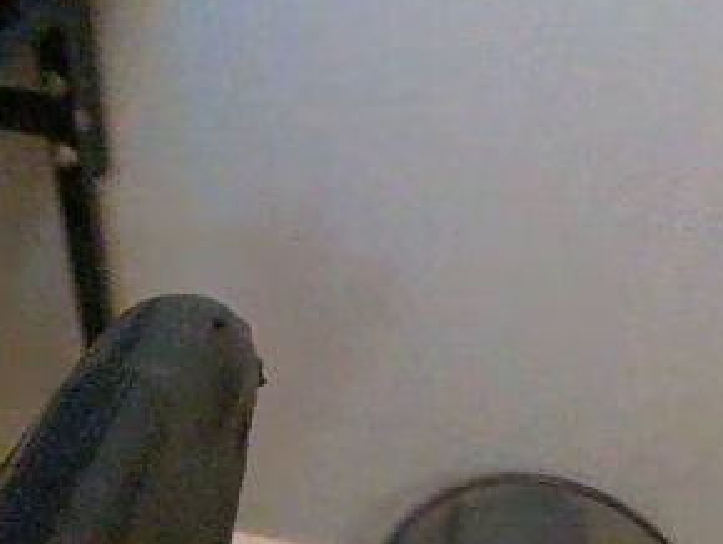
(1) What's the depth to the spot at pixel <48, 3>? Tell me briefly.
Solution: The depth is 53.0 centimetres.
(2) What's the depth to the spot at pixel <614, 111>? Tell me briefly.
Solution: The depth is 57.5 centimetres.
(3) What's the depth to the spot at pixel <110, 393>? Tell me briefly.
Solution: The depth is 7.7 centimetres.
(4) What's the depth to the spot at pixel <295, 126>? Tell me briefly.
Solution: The depth is 63.6 centimetres.
(5) What's the depth to the spot at pixel <155, 16>? Tell me briefly.
Solution: The depth is 60.7 centimetres.
(6) What's the depth to the spot at pixel <148, 71>? Tell me briefly.
Solution: The depth is 63.4 centimetres.
(7) Need depth of the spot at pixel <38, 480> from the camera. Tell me briefly.
Solution: 6.9 centimetres.
(8) How distant is the spot at pixel <48, 3> from the spot at pixel <155, 16>? Tell me briefly.
Solution: Straight line: 8.7 centimetres.
